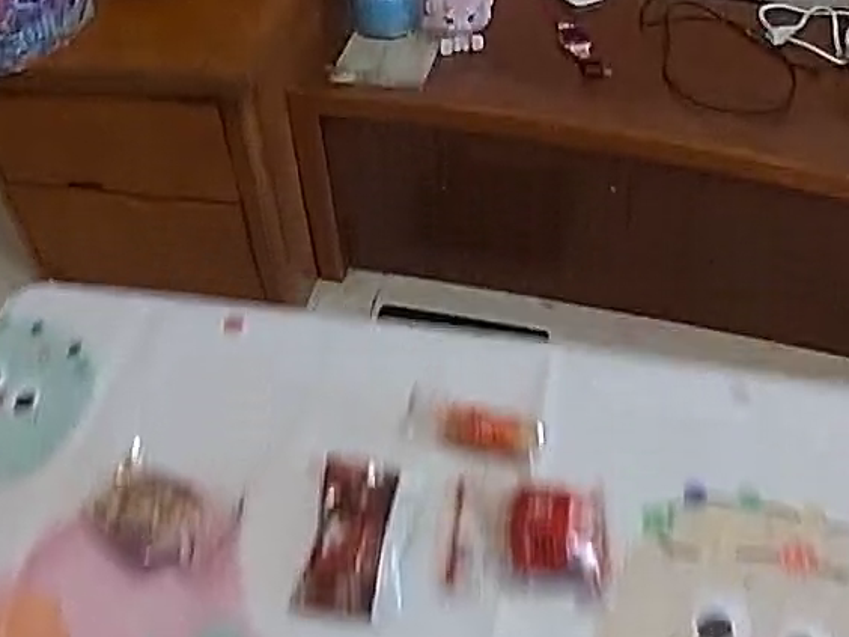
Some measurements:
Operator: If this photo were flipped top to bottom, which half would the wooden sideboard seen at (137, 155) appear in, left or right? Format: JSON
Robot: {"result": "left"}
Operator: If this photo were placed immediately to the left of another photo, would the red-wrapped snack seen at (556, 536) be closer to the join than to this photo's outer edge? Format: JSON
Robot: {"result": "yes"}
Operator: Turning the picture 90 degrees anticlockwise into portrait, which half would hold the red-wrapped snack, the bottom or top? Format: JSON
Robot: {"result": "top"}
